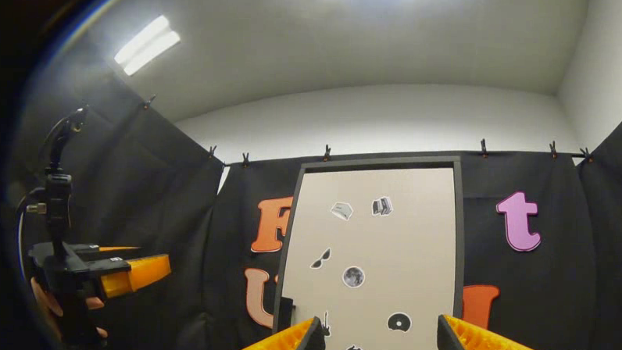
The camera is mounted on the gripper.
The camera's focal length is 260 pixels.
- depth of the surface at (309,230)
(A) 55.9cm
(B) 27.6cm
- (A)
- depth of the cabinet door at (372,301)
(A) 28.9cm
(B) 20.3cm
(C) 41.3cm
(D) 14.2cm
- (C)
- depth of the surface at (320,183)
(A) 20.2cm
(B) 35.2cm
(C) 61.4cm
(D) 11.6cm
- (C)
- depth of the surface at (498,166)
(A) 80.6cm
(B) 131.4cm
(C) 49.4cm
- (A)
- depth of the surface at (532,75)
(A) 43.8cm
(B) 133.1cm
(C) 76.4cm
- (B)
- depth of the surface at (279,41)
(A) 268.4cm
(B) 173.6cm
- (B)
